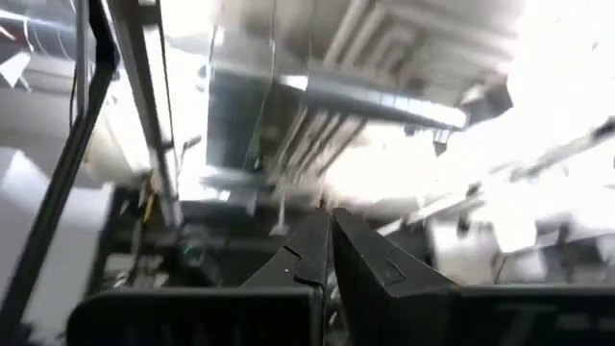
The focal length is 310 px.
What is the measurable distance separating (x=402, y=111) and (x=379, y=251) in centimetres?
281.1

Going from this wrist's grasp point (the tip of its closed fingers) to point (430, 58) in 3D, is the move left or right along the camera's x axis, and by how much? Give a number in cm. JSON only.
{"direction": "right", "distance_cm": 94.3}

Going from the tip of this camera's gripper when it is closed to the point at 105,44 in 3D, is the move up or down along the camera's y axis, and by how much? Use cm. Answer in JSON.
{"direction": "up", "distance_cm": 41.0}

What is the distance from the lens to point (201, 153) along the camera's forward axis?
3341 mm

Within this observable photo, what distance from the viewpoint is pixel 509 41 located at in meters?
2.24

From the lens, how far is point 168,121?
98.37 inches

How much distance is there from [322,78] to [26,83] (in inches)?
111.73

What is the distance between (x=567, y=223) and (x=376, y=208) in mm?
2248

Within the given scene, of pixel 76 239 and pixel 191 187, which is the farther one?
pixel 191 187

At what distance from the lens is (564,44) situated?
2.24 m

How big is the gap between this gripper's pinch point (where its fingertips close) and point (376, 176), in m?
3.81

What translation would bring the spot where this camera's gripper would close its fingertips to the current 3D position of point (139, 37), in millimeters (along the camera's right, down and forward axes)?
(-928, -756, 1608)

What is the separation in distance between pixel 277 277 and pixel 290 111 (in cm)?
278.4

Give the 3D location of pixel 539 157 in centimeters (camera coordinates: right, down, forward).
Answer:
(233.5, -13.9, 308.1)

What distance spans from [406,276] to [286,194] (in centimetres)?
429.4

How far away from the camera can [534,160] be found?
3.12 meters

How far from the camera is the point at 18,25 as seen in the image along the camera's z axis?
245.0cm

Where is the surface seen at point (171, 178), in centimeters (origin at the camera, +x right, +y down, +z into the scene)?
(-142.2, 7.6, 331.3)

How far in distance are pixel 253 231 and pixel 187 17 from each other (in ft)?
11.09

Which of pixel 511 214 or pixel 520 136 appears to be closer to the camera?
pixel 520 136

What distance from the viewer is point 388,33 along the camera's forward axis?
7.239 feet

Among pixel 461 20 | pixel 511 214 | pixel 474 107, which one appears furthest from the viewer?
pixel 511 214

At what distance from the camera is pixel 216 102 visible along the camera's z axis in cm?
266.3

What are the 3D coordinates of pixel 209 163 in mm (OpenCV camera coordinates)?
(-1085, -82, 3555)

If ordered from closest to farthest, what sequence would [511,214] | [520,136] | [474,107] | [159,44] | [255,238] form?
1. [159,44]
2. [474,107]
3. [520,136]
4. [511,214]
5. [255,238]

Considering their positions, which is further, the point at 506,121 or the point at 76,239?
the point at 76,239

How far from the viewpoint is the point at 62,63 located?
9.105 ft
